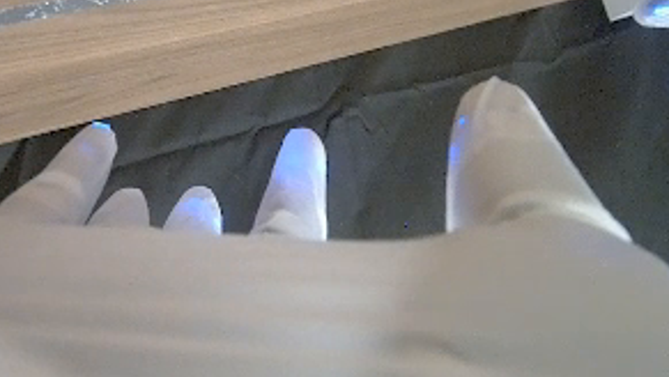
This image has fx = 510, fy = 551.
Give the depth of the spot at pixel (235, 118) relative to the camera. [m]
0.576
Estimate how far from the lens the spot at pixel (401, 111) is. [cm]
69.7
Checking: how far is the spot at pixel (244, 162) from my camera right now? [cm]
57.7
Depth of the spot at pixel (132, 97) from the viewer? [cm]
46.8
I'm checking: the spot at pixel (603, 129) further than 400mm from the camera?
Yes.
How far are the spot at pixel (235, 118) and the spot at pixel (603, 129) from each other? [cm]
58.2
